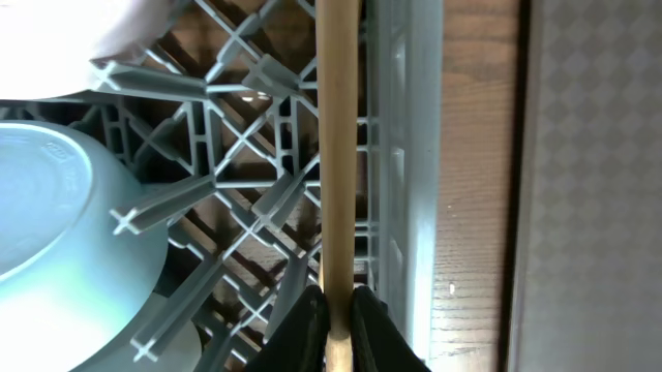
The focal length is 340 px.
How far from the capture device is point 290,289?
0.19 metres

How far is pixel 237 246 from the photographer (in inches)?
8.11

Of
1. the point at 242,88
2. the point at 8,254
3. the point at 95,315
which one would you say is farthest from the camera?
the point at 242,88

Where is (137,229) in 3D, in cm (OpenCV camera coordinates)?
(-7.2, 1.6, 12.3)

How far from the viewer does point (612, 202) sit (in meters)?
0.21

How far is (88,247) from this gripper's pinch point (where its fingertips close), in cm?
9.8

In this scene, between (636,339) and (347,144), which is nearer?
(347,144)

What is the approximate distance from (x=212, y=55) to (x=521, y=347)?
278mm

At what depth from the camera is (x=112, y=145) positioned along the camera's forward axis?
0.20 m

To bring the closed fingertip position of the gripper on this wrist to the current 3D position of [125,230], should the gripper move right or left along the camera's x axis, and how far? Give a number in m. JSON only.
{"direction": "left", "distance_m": 0.086}

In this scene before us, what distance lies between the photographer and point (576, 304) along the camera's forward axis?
225 mm

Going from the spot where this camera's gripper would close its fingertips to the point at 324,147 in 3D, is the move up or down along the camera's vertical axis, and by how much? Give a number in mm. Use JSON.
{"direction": "up", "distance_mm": 43}

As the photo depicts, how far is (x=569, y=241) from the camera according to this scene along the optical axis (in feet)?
0.71

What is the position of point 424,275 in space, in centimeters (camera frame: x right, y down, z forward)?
(3.2, 3.2, 11.9)

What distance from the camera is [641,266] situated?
0.717ft

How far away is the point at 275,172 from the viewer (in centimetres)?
20.3

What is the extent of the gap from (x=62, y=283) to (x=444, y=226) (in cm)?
19.6

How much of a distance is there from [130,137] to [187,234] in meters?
0.07

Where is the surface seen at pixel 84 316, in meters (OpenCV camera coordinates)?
(-0.098, 0.051, 0.130)

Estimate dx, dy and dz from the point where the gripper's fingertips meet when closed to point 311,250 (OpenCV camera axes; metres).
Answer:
(-0.013, 0.006, 0.115)

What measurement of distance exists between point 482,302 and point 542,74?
0.15 meters

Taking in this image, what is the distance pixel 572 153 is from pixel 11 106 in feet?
1.10

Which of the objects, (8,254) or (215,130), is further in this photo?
(215,130)

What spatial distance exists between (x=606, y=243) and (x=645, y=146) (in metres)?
0.06

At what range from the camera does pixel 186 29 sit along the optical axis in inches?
7.57

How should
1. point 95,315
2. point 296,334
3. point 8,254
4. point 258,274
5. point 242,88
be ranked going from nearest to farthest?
point 296,334
point 8,254
point 95,315
point 242,88
point 258,274

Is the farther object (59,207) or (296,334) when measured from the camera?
(59,207)
